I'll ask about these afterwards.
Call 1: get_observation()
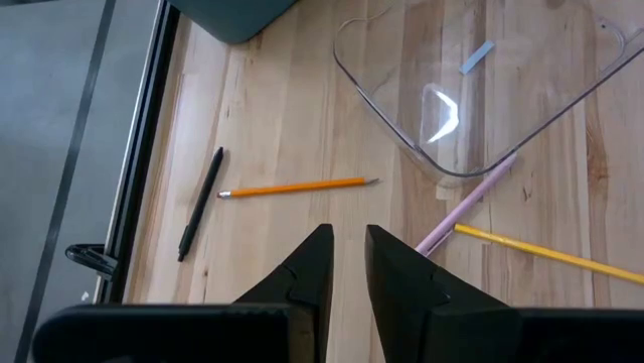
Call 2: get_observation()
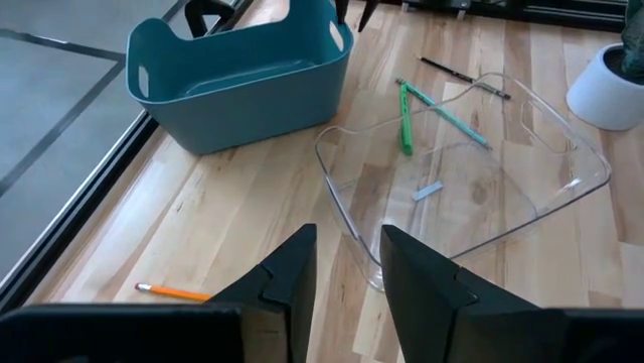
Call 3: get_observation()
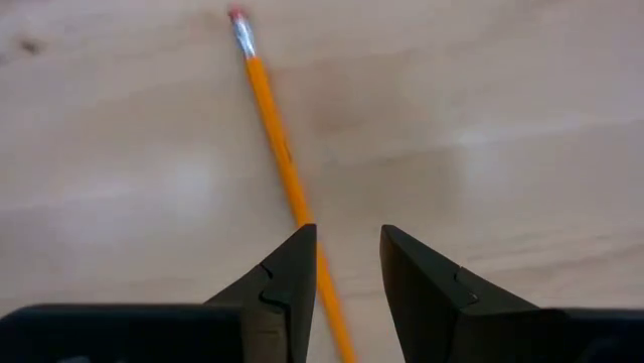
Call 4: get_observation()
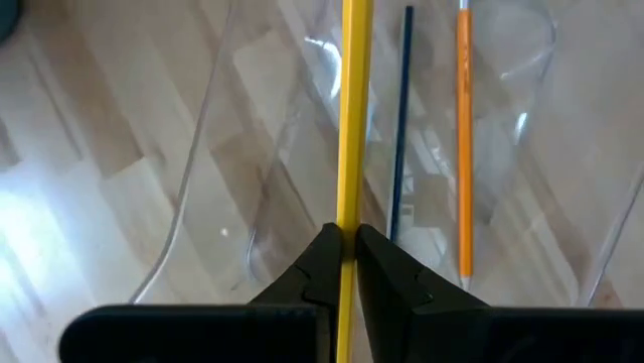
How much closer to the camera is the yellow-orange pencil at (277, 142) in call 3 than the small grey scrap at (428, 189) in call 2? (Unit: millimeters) 274 mm
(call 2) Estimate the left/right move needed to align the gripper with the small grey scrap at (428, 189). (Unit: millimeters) 123 mm to the right
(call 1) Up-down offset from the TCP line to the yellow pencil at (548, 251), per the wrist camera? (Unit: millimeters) 101 mm down
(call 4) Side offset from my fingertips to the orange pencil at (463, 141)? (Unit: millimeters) 76 mm to the right
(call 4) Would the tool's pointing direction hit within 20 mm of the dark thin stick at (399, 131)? nope
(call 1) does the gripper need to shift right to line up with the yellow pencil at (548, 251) yep
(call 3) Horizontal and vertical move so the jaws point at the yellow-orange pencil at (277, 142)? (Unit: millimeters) 31 mm to the left, then 23 mm up
